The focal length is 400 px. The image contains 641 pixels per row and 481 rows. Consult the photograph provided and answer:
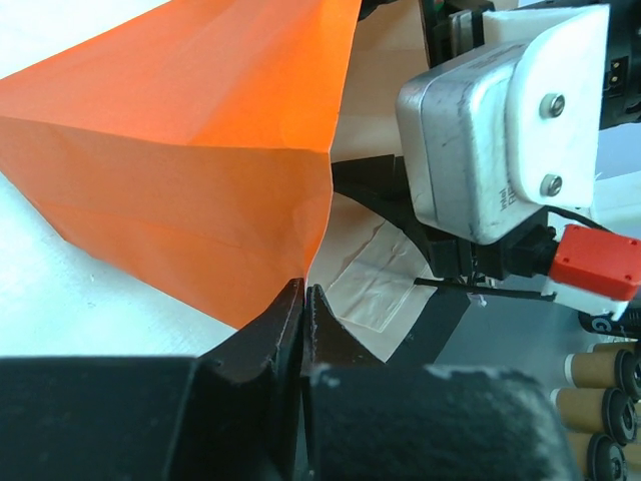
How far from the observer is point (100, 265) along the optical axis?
0.31 meters

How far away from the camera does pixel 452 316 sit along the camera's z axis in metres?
0.56

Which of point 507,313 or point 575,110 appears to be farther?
point 507,313

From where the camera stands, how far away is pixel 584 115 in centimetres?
9.9

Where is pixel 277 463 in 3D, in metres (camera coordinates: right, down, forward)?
(-0.008, 0.041, 0.073)

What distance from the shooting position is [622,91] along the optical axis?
150mm

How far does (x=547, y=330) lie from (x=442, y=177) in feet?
2.44

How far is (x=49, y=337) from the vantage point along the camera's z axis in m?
0.28

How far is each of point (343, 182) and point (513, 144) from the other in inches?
5.84

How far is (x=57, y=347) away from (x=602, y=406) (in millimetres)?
752

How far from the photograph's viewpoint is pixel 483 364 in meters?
0.59

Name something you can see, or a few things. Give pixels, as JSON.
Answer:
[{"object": "orange paper bag", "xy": [190, 150]}]

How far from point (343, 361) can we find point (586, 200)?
0.281ft

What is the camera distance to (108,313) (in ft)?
1.02

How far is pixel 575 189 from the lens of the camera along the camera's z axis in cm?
10.6

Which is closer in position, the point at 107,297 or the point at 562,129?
the point at 562,129

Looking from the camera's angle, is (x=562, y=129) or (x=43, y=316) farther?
(x=43, y=316)

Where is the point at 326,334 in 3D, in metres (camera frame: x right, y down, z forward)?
(0.002, 0.021, 0.092)
